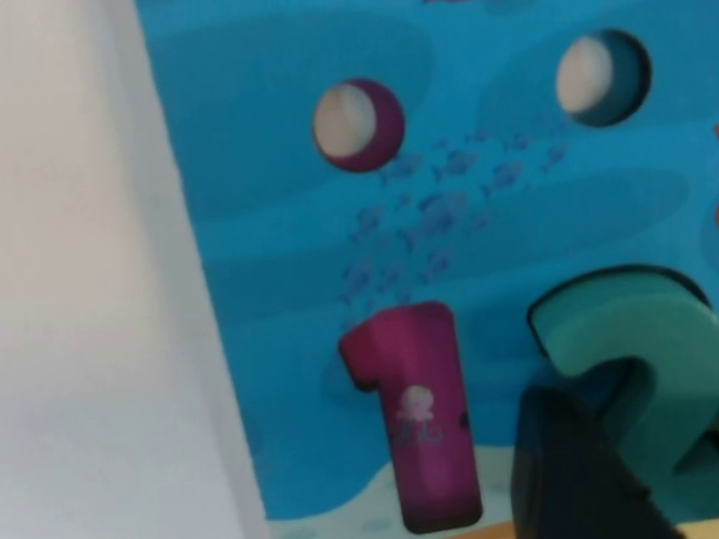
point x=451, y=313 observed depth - 4.2 inches
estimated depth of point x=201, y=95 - 3.7 inches
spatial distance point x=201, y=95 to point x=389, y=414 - 2.0 inches
